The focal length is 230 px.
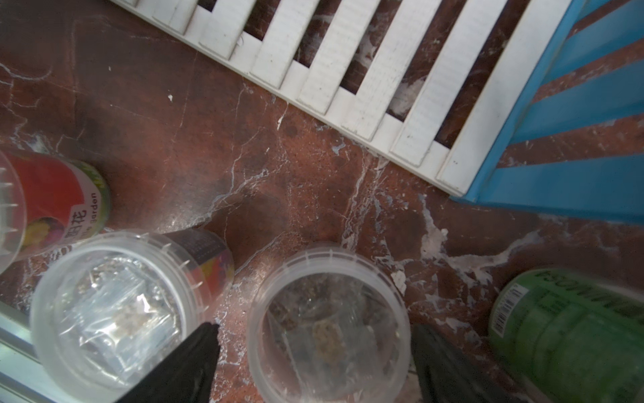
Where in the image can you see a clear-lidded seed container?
(327, 313)

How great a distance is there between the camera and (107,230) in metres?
0.16

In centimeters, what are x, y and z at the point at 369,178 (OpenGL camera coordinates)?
(3.6, 1.5, -15.2)

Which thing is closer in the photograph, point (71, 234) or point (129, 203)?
point (71, 234)

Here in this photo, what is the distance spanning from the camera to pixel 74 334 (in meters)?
0.10

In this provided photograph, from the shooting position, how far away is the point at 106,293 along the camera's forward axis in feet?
0.32

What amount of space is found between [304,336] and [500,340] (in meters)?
0.14

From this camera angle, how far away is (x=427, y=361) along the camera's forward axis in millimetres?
85

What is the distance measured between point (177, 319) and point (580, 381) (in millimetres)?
180

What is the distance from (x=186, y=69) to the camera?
0.15 metres

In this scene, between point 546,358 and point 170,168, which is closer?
point 546,358

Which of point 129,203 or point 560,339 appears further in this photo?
point 129,203

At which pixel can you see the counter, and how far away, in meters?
[174,139], 0.153 meters

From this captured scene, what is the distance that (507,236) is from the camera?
5.98 inches

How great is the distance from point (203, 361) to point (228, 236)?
0.09m

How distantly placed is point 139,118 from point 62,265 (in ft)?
0.33

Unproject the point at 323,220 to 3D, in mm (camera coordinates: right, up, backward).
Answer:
(6, -11, -154)

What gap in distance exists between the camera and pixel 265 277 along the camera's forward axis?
0.518 feet

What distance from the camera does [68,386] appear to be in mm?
94
